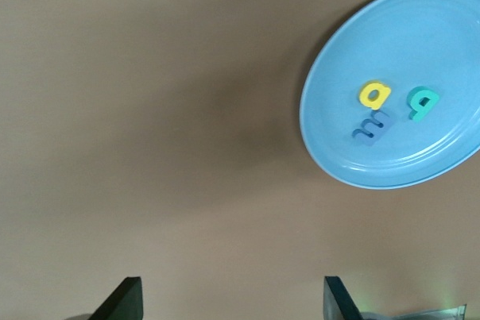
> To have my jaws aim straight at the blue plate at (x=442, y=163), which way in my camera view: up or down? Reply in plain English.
Move up in the image.
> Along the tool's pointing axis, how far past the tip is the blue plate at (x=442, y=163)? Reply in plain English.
Looks like 162 mm.
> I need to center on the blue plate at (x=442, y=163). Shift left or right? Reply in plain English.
Right, I think.
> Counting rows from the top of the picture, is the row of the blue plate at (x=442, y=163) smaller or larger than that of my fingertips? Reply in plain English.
The row number is smaller for the blue plate at (x=442, y=163).
